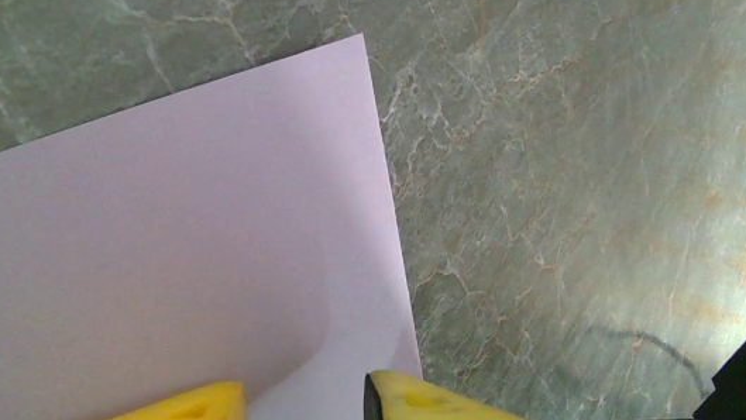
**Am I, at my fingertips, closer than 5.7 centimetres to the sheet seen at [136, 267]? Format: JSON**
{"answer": true}

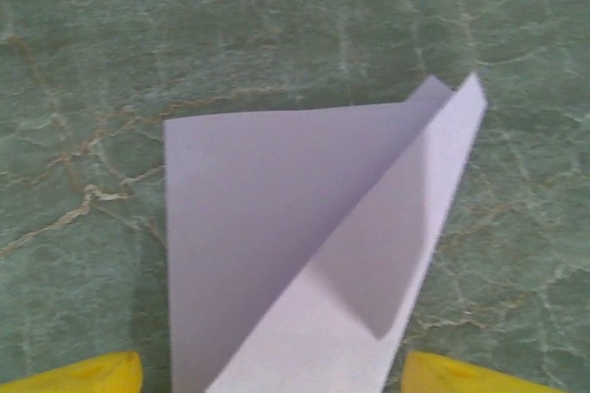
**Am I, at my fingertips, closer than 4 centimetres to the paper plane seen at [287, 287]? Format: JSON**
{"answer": true}

